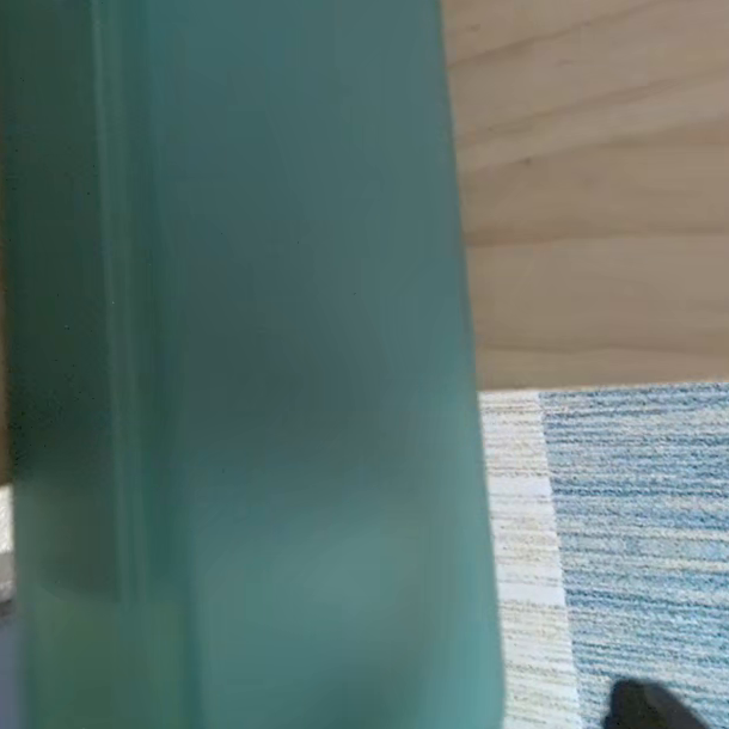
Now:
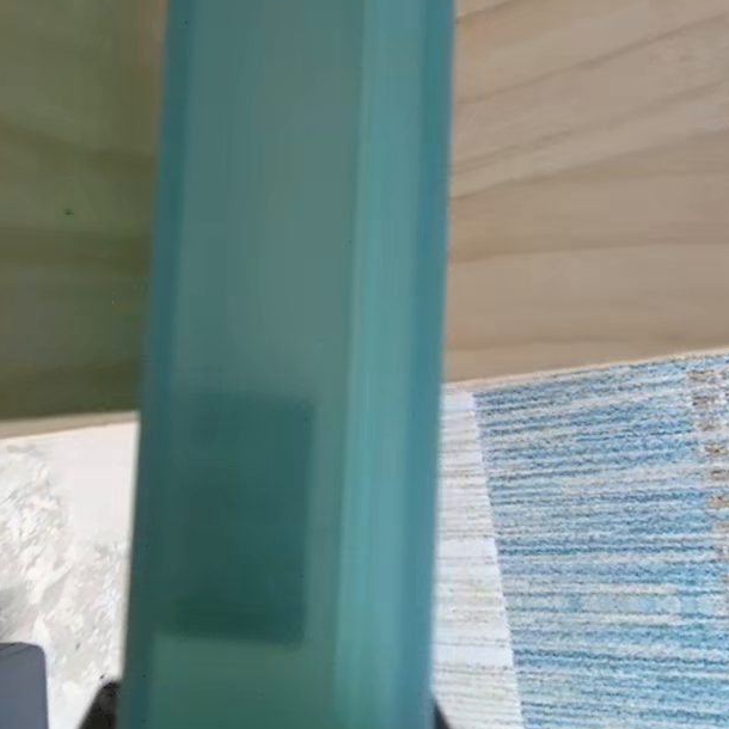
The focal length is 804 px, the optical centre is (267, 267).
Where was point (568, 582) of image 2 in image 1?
[626, 525]
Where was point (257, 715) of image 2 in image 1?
moved
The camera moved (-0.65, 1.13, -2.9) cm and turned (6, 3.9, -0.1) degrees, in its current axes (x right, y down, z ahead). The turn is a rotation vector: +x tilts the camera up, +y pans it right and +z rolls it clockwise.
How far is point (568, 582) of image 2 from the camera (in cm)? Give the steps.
In image 1: (626, 525)
Lens distortion: small, but non-square pixels can throw off triangulation
Depth by eye ≈ 57.5 cm
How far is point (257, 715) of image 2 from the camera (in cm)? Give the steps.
In image 1: it moved, so can't triangulate
Depth by eye ≈ 6.5 cm
